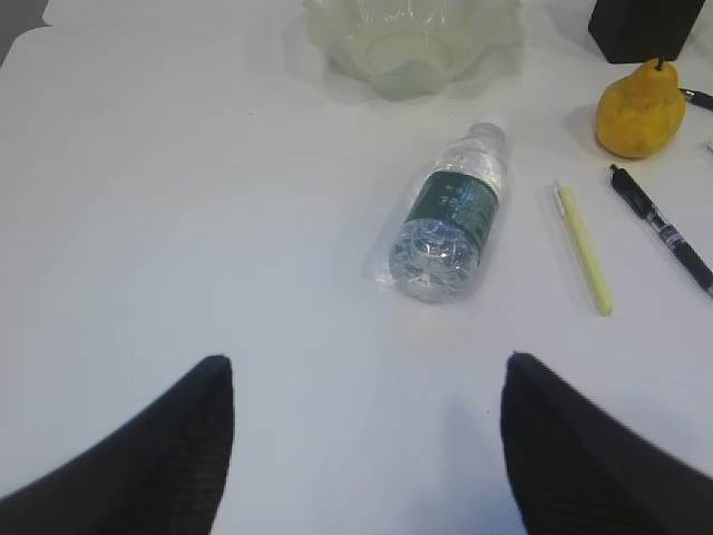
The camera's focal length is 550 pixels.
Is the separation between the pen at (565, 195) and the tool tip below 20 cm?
No
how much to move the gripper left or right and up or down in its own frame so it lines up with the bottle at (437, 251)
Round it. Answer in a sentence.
To center the bottle at (437, 251) on the tool axis, the gripper moves 5 cm right and 6 cm down.
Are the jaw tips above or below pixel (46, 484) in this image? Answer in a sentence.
The jaw tips appear above pixel (46, 484) in the image.
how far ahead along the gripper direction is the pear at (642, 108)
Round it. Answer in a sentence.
In the gripper's forward direction, the gap from the tips to the pear at (642, 108) measures 36 cm.
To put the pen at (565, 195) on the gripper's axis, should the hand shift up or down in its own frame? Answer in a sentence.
In the gripper's frame, the vertical direction toward the pen at (565, 195) is down.
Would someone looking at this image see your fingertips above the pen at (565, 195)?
No.
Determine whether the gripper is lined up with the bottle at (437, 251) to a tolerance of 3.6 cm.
No
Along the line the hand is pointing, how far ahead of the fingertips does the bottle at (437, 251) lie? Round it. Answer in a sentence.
Along where the gripper points, the separation between its tips and the bottle at (437, 251) is 24 cm.
